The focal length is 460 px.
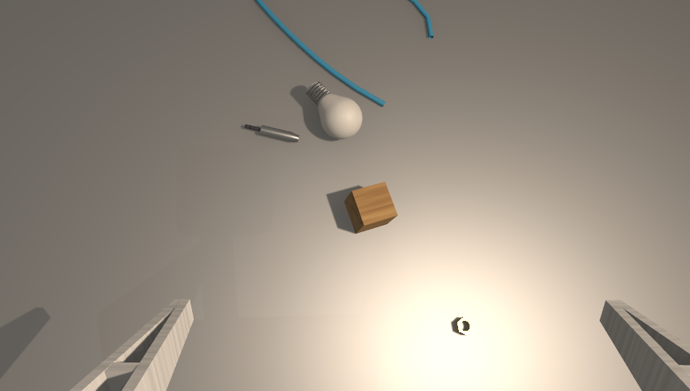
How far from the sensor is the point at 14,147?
1.171 feet

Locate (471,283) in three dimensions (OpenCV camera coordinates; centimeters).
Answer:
(11.1, 7.8, 40.3)

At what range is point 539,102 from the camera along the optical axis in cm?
47.9

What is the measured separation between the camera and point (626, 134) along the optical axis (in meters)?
0.491

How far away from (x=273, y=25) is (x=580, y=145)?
0.333 meters

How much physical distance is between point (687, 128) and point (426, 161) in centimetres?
32.0

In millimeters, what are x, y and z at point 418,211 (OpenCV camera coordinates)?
(66, 14, 413)

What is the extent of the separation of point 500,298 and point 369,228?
0.133m

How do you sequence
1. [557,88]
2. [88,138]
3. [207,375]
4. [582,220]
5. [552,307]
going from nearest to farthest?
[207,375]
[88,138]
[552,307]
[582,220]
[557,88]

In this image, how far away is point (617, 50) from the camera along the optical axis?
526 mm

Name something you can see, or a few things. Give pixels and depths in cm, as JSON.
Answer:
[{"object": "plug", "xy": [275, 133], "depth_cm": 39.7}, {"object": "bulb", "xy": [335, 112], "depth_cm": 38.6}, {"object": "nut", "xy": [466, 322], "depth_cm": 38.8}, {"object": "block", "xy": [370, 207], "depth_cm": 37.2}]

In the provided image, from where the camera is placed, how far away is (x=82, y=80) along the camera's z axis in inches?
15.14

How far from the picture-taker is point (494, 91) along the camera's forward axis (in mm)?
471

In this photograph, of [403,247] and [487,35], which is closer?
[403,247]

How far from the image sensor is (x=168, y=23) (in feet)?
1.369

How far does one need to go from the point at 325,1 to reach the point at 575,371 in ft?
1.367

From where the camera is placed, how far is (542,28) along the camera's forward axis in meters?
0.512

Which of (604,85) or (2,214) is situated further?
(604,85)
